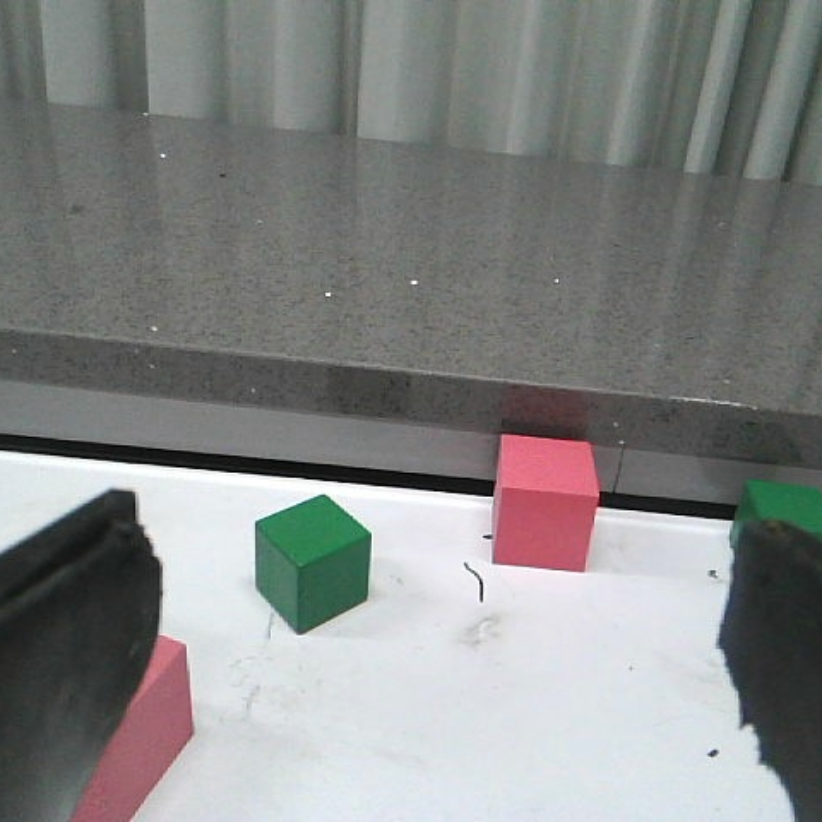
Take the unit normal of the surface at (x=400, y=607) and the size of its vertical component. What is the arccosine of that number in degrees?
about 0°

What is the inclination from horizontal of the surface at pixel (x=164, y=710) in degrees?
about 89°

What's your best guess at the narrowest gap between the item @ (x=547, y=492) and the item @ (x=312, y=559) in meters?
about 0.081 m

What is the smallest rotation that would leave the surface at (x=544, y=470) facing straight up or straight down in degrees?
about 0°

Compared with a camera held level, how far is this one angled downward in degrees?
about 31°

